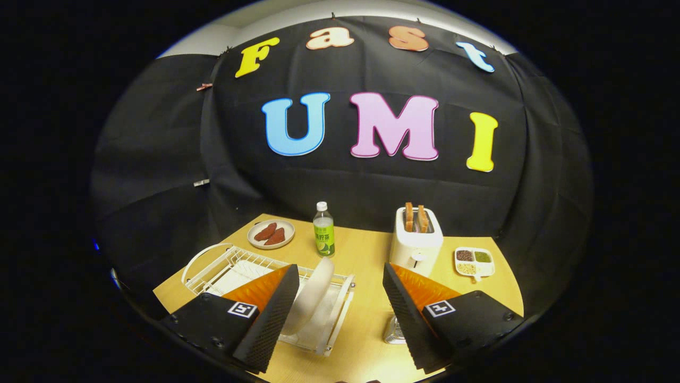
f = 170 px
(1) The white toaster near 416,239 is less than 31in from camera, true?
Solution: yes
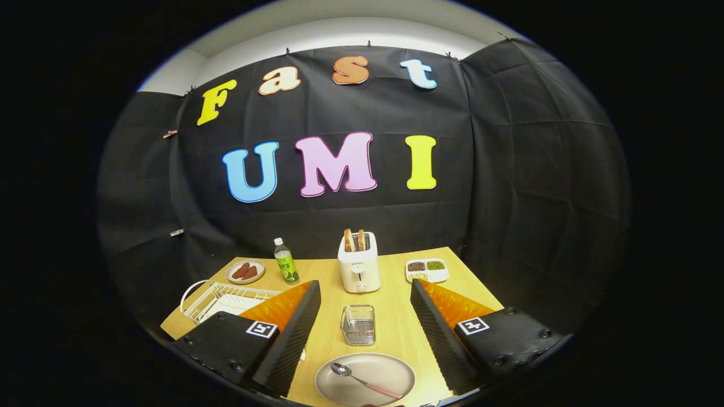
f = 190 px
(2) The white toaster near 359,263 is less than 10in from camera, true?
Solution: no
